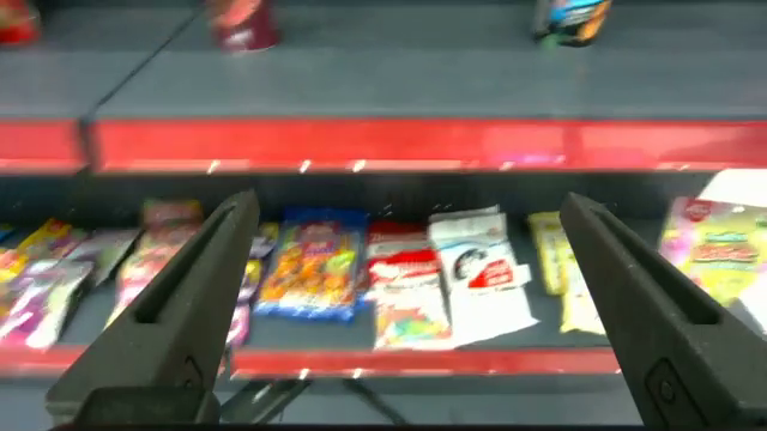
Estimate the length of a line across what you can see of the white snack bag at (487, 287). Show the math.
Physical size ~ 21.1 cm
Endpoints: (471, 217), (498, 335)
Apparent size = sqrt((498 - 471)**2 + (335 - 217)**2) = 121 px
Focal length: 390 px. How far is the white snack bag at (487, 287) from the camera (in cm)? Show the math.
Distance from the camera = focal length * physical size / apparent size = 390 * 21.1 / 121 = 68.0 cm
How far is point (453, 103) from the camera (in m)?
0.328
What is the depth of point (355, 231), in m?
0.743
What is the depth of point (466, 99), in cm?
33.4
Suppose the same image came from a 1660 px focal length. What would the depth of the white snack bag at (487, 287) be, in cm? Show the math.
Distance from the camera = focal length * physical size / apparent size = 1660 * 21.1 / 121 = 289.5 cm
